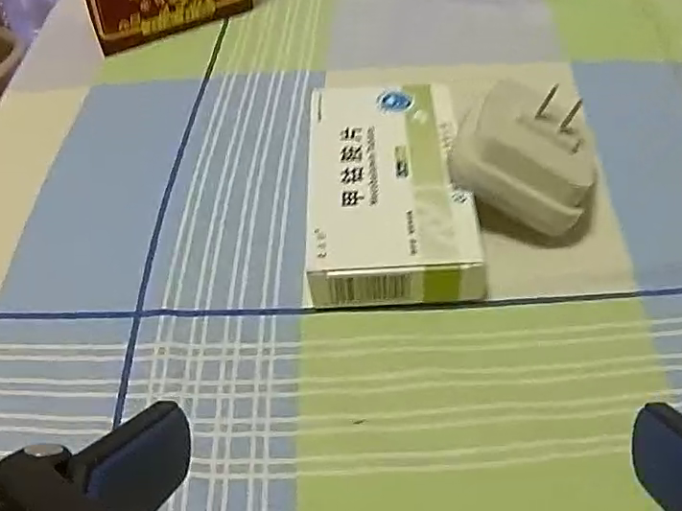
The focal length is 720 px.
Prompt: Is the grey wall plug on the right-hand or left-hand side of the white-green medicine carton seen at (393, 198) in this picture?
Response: right

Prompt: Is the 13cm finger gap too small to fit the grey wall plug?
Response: nope

